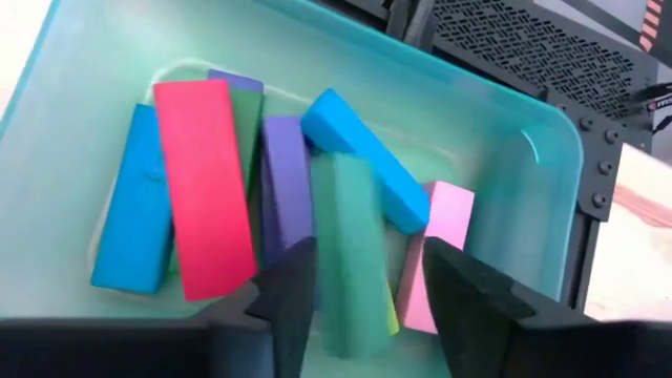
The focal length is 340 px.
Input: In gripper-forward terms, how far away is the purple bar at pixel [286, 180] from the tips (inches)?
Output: 1.2 in.
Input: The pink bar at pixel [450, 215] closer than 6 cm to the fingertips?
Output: No.
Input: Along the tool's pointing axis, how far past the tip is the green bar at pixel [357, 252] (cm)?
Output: 1.9 cm.
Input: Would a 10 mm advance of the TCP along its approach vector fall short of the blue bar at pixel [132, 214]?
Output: Yes.
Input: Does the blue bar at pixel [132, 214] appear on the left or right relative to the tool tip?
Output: Left.
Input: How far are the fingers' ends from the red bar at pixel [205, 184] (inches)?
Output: 2.4 in.
